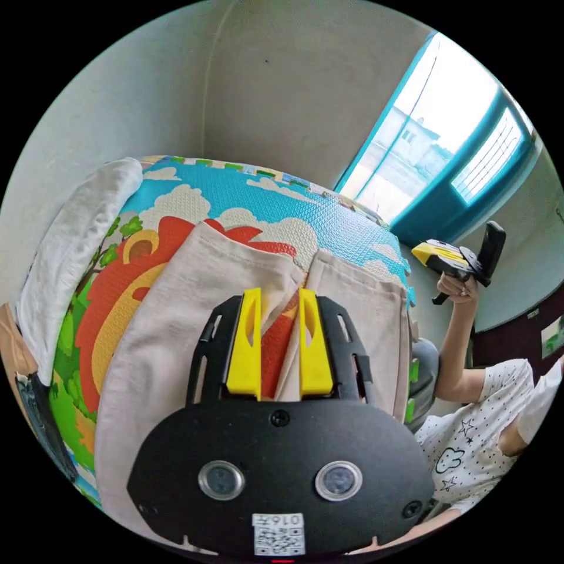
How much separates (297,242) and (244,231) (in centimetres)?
10.8

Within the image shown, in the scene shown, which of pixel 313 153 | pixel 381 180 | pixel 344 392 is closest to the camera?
pixel 344 392

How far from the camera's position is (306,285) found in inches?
11.07

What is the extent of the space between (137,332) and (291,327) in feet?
0.783

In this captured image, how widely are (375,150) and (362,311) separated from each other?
182.9 centimetres

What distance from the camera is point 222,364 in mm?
68

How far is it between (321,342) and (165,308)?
0.234 meters

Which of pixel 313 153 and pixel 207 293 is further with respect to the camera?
pixel 313 153

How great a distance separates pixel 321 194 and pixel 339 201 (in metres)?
0.058

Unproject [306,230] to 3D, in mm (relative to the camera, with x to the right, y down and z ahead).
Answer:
(50, -126, 348)

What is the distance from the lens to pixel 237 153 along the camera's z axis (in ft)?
3.865

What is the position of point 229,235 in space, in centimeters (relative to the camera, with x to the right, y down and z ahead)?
(-10.2, -9.6, 29.0)

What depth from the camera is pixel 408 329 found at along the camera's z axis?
30.9 cm

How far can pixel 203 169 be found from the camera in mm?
351

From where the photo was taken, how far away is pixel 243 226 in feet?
1.004

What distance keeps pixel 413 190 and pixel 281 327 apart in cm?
238.4

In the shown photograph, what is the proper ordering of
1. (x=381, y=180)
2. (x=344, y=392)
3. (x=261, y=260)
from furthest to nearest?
(x=381, y=180) > (x=261, y=260) > (x=344, y=392)

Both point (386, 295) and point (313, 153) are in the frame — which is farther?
point (313, 153)

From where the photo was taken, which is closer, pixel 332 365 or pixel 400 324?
pixel 332 365

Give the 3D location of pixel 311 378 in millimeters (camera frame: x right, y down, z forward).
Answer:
(11, 39, 64)

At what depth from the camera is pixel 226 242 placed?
0.272 meters

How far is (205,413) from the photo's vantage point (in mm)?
44

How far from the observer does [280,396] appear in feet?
0.663
